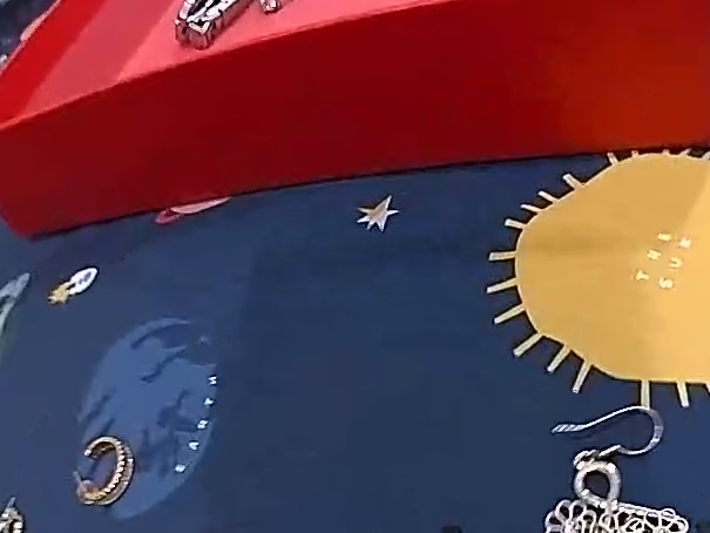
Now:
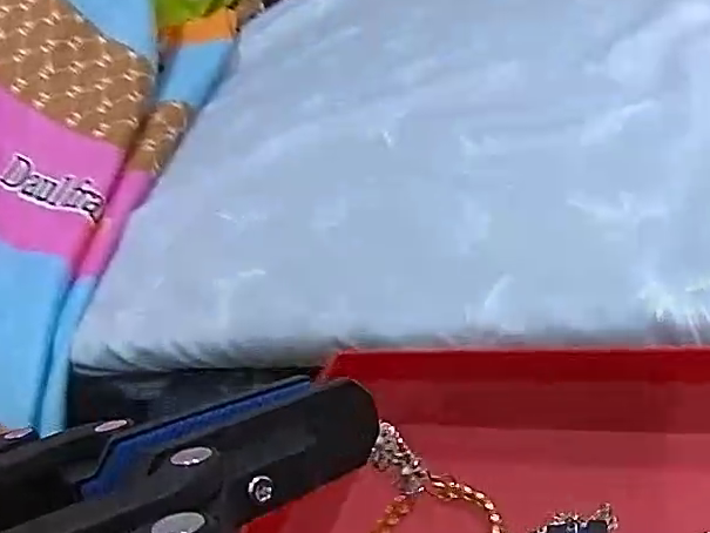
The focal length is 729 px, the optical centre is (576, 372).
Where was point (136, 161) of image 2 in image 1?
out of view
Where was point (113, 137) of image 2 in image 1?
out of view
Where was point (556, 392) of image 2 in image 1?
out of view
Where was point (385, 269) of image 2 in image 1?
out of view
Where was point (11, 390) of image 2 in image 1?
out of view
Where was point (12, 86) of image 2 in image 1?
out of view
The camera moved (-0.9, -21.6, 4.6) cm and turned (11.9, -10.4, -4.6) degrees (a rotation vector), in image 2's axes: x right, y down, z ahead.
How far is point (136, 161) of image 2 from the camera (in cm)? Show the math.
In image 1: out of view, so can't triangulate
Depth by eye ≈ 52.9 cm
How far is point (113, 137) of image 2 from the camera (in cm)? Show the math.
In image 1: out of view, so can't triangulate
Depth by eye ≈ 51.7 cm
